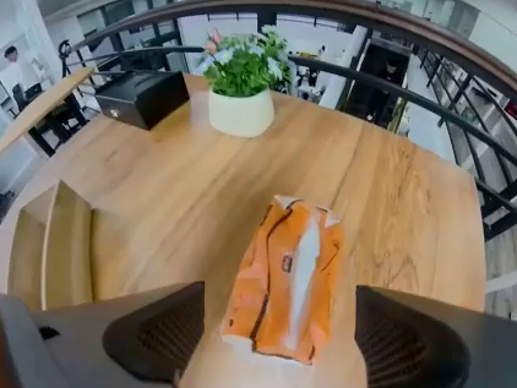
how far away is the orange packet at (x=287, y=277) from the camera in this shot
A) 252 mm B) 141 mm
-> B
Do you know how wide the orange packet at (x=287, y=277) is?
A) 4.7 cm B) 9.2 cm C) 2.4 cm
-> B
